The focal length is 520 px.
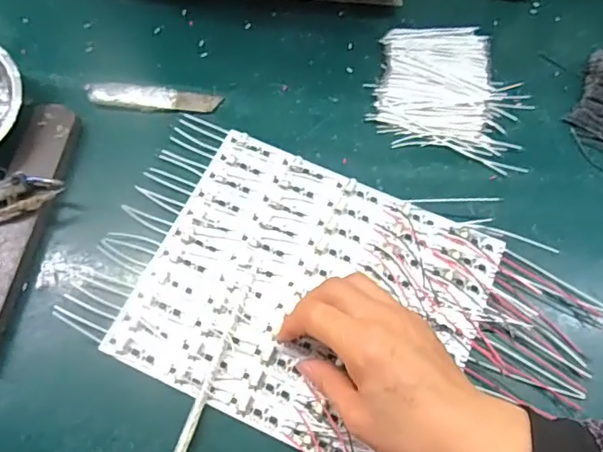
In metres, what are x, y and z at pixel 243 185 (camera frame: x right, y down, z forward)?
(-0.045, -0.031, 0.402)

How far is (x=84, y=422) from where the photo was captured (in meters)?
0.327

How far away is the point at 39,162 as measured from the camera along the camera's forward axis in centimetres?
38.4

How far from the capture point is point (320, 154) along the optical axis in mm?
421

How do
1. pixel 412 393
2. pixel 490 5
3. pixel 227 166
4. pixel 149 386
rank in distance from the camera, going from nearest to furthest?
pixel 412 393 < pixel 149 386 < pixel 227 166 < pixel 490 5

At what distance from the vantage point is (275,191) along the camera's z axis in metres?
0.401

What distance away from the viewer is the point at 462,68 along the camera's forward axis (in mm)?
449

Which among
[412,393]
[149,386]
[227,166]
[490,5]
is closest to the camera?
[412,393]

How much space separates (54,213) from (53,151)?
4.7cm

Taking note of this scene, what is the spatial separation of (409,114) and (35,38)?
32.5 cm

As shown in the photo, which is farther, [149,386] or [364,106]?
[364,106]

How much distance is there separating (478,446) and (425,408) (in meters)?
0.031

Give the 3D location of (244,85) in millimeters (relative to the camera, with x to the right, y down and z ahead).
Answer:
(-48, -118, 443)

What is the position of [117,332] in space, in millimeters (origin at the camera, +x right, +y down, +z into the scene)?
(-126, 73, 349)

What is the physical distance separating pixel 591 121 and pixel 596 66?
2.01 inches

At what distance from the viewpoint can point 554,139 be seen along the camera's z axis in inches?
17.29

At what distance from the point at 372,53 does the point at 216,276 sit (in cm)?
24.4

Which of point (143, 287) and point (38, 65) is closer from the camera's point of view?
point (143, 287)

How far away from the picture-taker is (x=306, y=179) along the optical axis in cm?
40.7

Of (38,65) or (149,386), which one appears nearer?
(149,386)

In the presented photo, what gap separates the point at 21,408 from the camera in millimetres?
329

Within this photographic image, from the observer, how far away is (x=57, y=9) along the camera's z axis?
18.23 inches

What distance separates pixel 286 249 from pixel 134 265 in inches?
4.34
